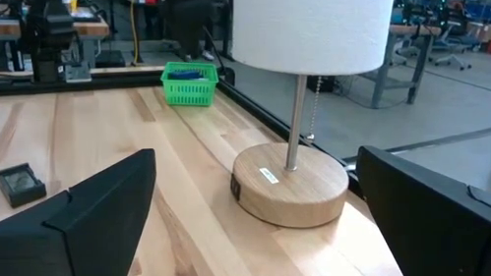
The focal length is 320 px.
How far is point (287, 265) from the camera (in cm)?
29.6
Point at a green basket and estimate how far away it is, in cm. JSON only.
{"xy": [187, 92], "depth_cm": 64.2}
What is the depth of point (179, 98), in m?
0.647
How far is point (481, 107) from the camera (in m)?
3.526
